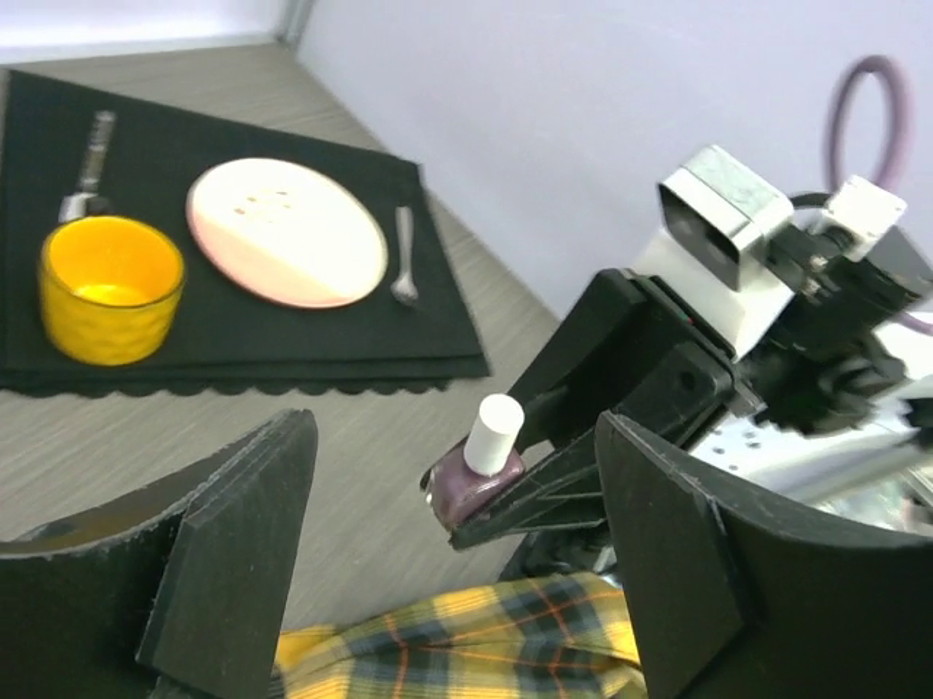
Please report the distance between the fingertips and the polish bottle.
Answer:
6.1 cm.
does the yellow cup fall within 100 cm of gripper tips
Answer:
Yes.
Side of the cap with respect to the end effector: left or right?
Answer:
Right.
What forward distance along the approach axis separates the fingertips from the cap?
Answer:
2.4 cm.
